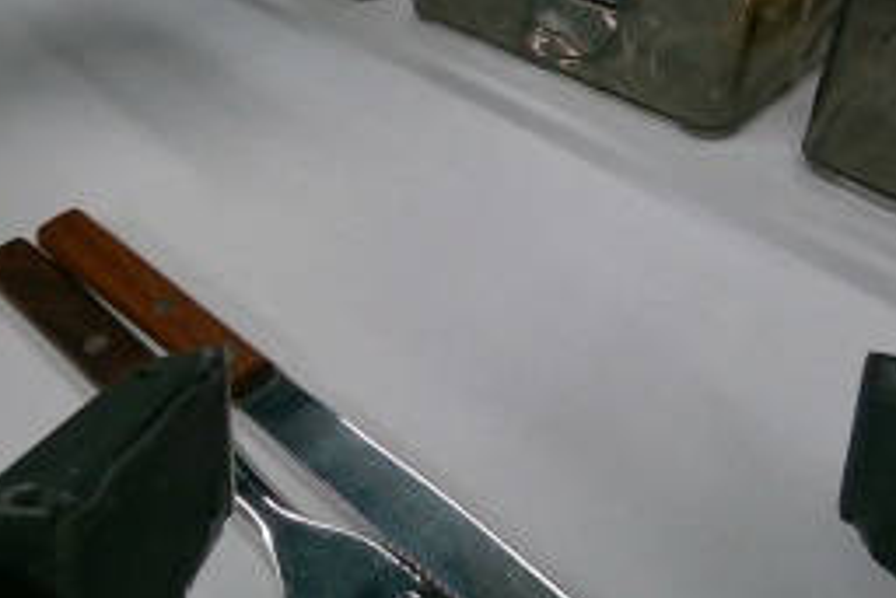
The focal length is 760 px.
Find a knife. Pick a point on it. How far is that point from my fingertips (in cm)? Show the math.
Where the fingertips would meet: at (521, 373), depth ~ 11.2 cm
Knife: at (418, 519), depth ~ 15.5 cm
Ahead = object depth - fingertip depth = 15.5 - 11.2 = 4.3 cm
Right of the fingertips ~ -1.8 cm
Down from the fingertips ~ 3.2 cm
Distance = sqrt(ahead**2 + right**2 + down**2) = sqrt(4.3**2 + (-1.8)**2 + 3.2**2) = 5.7 cm
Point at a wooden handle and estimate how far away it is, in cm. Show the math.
Pixel: (26, 278)
Opposite edges: (44, 333), (82, 292)
Size in the image = sqrt((82 - 44)**2 + (333 - 292)**2) = 56 px
True size ~ 1.4 cm
Distance from the camera = focal length * true size / size in the image = 760 * 1.4 / 56 = 19.0 cm
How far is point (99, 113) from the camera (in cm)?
28.8
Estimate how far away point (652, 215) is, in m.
0.210
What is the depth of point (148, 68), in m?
0.308
